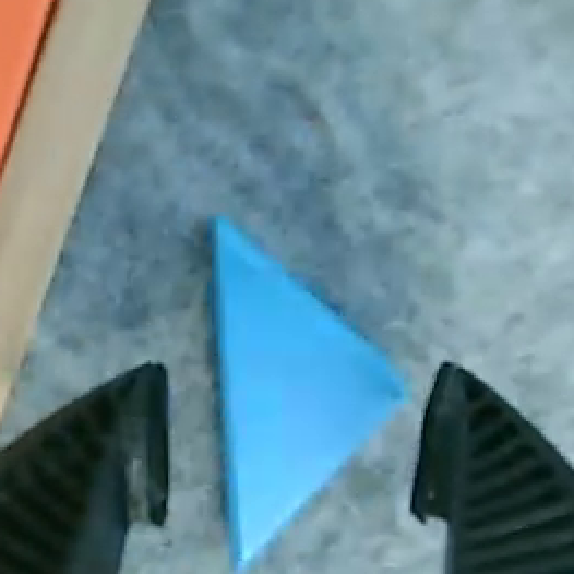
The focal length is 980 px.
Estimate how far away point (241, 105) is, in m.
0.130
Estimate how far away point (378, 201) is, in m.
0.133
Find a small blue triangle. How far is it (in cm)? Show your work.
Pixel: (289, 383)
Edge pixels: (220, 395), (402, 381)
Apparent size = √((402 − 220)² + (395 − 381)²) = 183 px
Real size ≈ 2.5 cm
Depth = focal length × real size / apparent size = 980 × 2.5 / 183 = 13.4 cm
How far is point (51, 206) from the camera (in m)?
0.121
